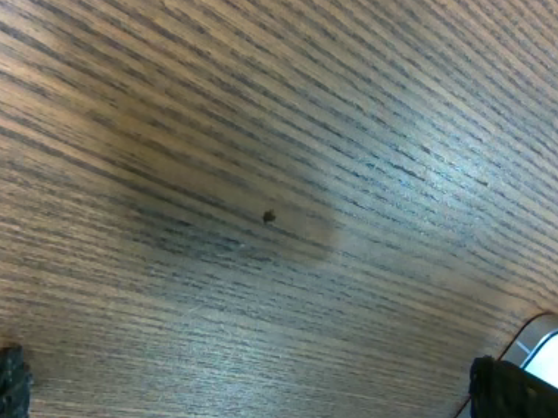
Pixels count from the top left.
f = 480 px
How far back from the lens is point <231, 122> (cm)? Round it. Roughly 9 cm
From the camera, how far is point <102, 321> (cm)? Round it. Roughly 10 cm
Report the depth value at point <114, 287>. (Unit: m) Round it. Roughly 0.10 m
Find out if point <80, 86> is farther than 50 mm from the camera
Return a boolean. True
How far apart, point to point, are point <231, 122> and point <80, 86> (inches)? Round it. Roughly 1 in
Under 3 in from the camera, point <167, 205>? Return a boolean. False
